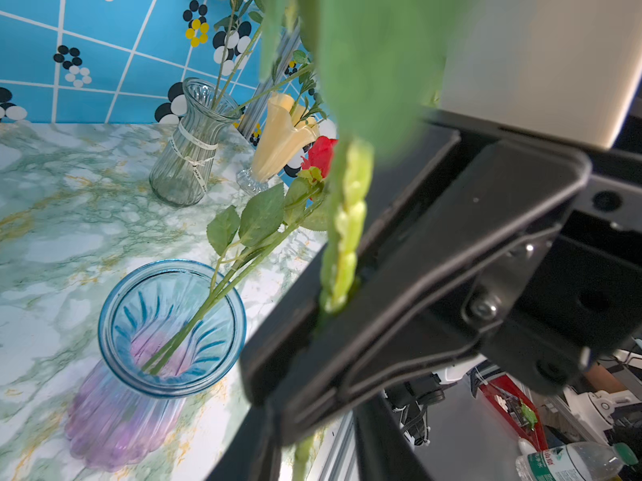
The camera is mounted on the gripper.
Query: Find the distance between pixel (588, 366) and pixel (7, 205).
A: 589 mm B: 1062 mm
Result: A: 589 mm
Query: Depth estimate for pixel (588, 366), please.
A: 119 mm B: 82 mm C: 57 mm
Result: B: 82 mm
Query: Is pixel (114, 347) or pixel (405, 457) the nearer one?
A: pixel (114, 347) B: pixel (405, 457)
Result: B: pixel (405, 457)
